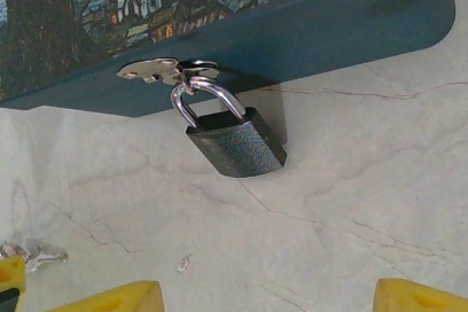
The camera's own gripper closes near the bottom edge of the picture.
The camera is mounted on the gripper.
would 0.13 m of forward travel leave the gripper short of the hasp near (x=163, y=69)
Answer:
nope
Tell me whether the hand should shift up or down, as the wrist camera sees it, to point at the hasp near (x=163, y=69).
Answer:
up
Which way to the hasp near (x=163, y=69) from the tool tip, left or right?
Answer:
left
